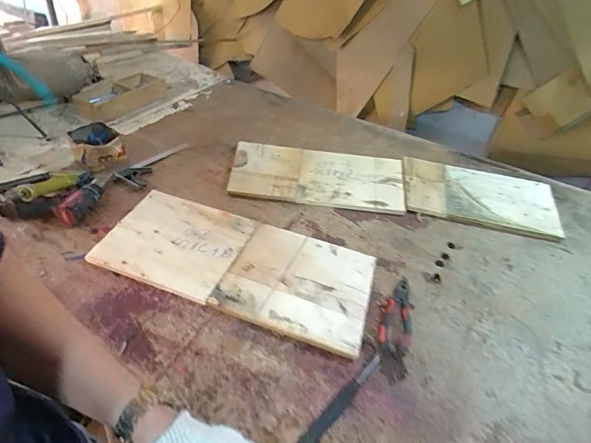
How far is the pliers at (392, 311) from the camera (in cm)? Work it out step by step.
Edge pixels: (406, 278), (394, 354)
Actual span parallel to the image plane ≈ 14.6 cm
Apparent span = √((406 − 394)² + (354 − 278)²) = 77 px
Focal length ≈ 390 px
Depth = focal length × actual span ÷ apparent span = 390 × 14.6 ÷ 77 = 73.9 cm
